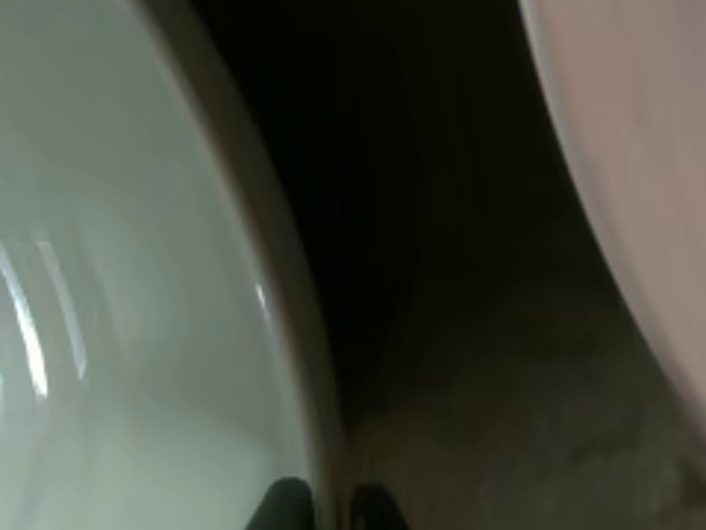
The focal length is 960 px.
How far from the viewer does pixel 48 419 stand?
0.12 meters

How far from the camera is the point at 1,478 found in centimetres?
13.3

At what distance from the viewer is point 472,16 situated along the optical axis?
90 mm

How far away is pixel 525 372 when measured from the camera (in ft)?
0.34

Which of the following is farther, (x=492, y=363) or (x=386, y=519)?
(x=492, y=363)

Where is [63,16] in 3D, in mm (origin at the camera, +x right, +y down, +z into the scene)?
(-31, -27, 99)

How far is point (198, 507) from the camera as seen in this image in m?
0.12

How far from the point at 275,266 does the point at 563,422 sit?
1.38 inches

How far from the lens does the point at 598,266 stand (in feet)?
0.31

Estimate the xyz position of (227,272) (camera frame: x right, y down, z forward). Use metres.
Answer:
(-0.014, 0.001, 0.105)

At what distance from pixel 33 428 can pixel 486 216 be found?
0.07 meters

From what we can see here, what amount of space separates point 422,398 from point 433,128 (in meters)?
0.03

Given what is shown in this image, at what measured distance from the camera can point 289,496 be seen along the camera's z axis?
0.292 ft

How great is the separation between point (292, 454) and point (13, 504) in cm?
4.8

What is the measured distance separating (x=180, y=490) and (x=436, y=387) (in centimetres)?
3.6

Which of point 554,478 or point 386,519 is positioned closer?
point 386,519

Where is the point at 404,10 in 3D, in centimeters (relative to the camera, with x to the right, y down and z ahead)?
(0.5, -2.5, 9.2)

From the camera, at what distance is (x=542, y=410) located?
0.10 m

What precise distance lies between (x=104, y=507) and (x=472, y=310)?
5.8 cm

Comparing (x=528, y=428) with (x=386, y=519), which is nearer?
(x=386, y=519)

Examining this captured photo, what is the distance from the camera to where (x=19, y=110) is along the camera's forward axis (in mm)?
107
